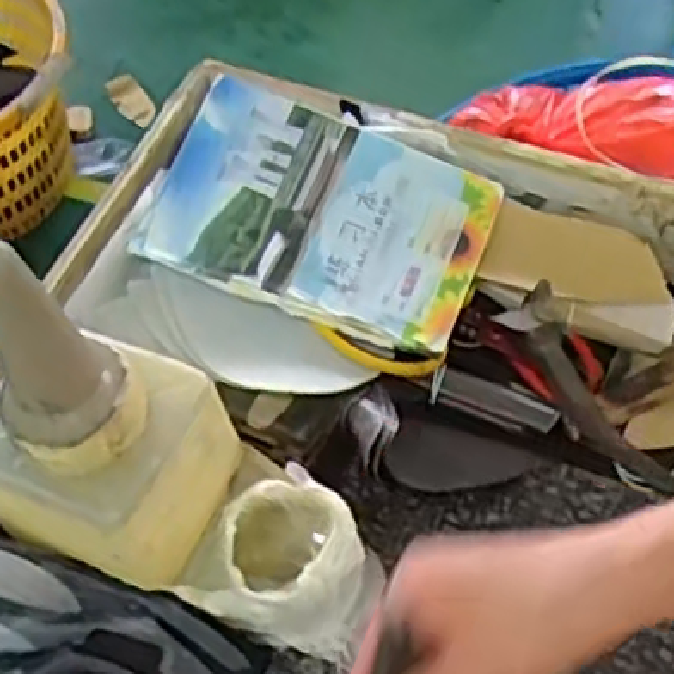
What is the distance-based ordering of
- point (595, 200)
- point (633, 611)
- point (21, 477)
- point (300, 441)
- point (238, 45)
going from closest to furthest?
point (633, 611) → point (21, 477) → point (300, 441) → point (595, 200) → point (238, 45)

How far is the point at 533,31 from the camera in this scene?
1786 millimetres

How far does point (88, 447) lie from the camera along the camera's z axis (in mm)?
515

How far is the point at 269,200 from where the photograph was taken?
2.199 ft

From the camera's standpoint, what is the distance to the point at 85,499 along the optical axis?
518 millimetres

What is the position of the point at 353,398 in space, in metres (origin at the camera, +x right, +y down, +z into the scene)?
(0.010, 0.037, 0.619)

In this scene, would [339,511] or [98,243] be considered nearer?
[339,511]

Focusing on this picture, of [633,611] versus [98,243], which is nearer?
[633,611]

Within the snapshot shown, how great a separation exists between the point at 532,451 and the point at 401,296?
126mm

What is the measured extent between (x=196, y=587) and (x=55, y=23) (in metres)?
1.17

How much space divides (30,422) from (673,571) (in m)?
0.30

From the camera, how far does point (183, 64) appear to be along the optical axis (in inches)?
70.39

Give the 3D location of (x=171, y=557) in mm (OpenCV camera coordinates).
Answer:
(-89, 119, 557)

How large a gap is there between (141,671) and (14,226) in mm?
1181

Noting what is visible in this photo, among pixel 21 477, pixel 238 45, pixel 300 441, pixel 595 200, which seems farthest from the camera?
pixel 238 45

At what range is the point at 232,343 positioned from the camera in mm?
639

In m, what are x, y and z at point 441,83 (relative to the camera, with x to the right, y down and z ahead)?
(0.187, -0.456, 1.850)

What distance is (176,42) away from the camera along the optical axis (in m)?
1.83

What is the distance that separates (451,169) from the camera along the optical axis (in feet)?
2.24

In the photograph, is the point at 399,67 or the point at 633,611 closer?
the point at 633,611

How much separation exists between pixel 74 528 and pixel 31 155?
112.2 centimetres

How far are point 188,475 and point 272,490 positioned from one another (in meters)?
0.05

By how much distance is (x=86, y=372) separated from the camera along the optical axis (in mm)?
492
